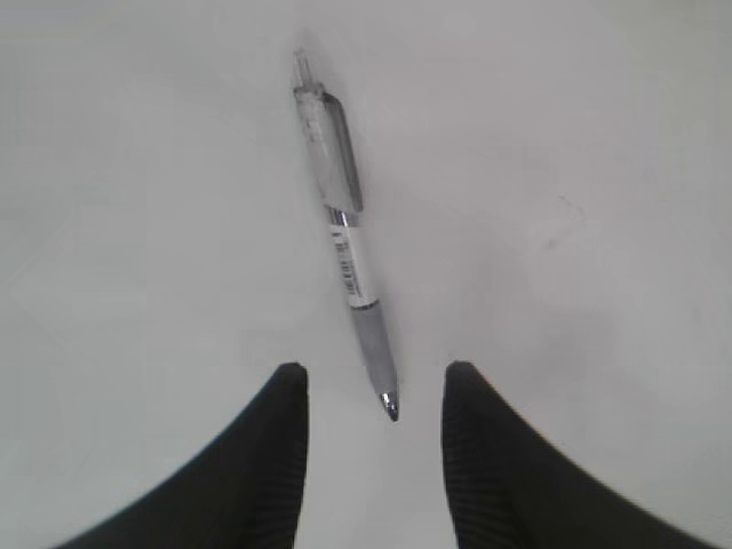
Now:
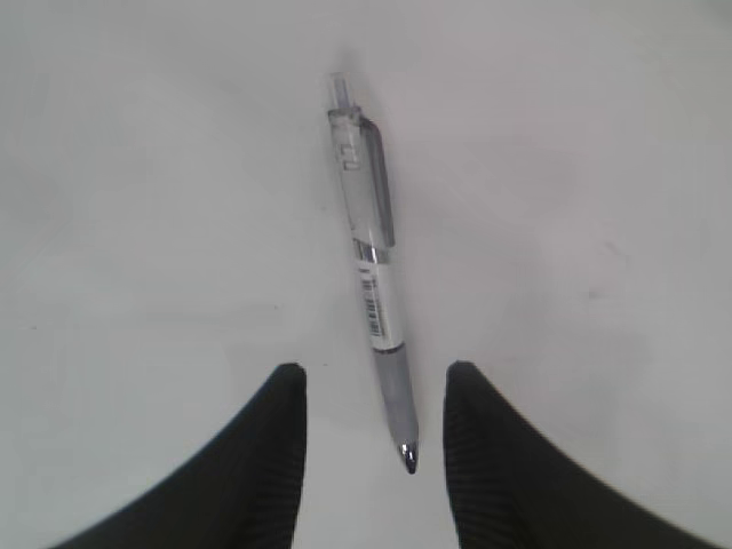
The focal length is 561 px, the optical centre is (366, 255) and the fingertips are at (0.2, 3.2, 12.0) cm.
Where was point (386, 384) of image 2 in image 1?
[364, 338]
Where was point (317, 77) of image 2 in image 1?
[284, 67]
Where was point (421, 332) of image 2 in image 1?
[398, 299]
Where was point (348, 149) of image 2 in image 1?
[313, 122]
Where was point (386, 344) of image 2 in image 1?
[361, 302]
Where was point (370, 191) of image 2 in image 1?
[336, 159]
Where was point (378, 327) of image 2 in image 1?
[352, 286]
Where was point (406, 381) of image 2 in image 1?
[383, 335]
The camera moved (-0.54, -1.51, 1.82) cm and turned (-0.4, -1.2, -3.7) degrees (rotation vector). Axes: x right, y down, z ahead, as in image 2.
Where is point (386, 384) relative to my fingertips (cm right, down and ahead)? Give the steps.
In image 1: (364, 338)
Lens distortion: small
Corrected for the turn = (364, 338) rotated by (0.4, 1.2, 3.7) degrees = (371, 334)
Shift in y = 334 - 384 = -50 px
Pixels from centre = 334 - 255 = 79 px
Depth = (focal length × move down - pixels from centre × move ahead) / shift = (561 × (-1.51) - 79 × 1.82) / (-50) = (-847.11 - 143.78) / (-50) = -990.89 / (-50) = 19.8 cm
Right of the camera = (x - centre x) × depth / focal length = (386 - 366) × 19.8 / 561 = 0.7 cm
Down from the camera = (y - centre y) × depth / focal length = (384 - 255) × 19.8 / 561 = 4.6 cm
Offset = (right, down, depth) - fingertips = (0.7, 4.6, 19.8) - (0.2, 3.2, 12.0) = (0.5, 1.4, 7.8) cm
Between the fingers? no
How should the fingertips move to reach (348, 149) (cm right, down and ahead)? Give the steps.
In image 1: (313, 122)
Lens distortion: small
Corrected for the turn = (313, 122) rotated by (0.4, 1.2, 3.7) degrees = (334, 115)
Shift in y = 115 - 149 = -34 px
Pixels from centre = 115 - 255 = -140 px
Depth = (focal length × move down - pixels from centre × move ahead) / shift = (561 × (-1.51) - (-140) × 1.82) / (-34) = (-847.11 - (-254.8)) / (-34) = -592.31 / (-34) = 17.4 cm
Right of the camera = (x - centre x) × depth / focal length = (348 - 366) × 17.4 / 561 = -0.6 cm
Down from the camera = (y - centre y) × depth / focal length = (149 - 255) × 17.4 / 561 = -3.3 cm
Offset = (right, down, depth) - fingertips = (-0.6, -3.3, 17.4) - (0.2, 3.2, 12.0) = (-0.8, -6.5, 5.4) cm
Between the fingers? no
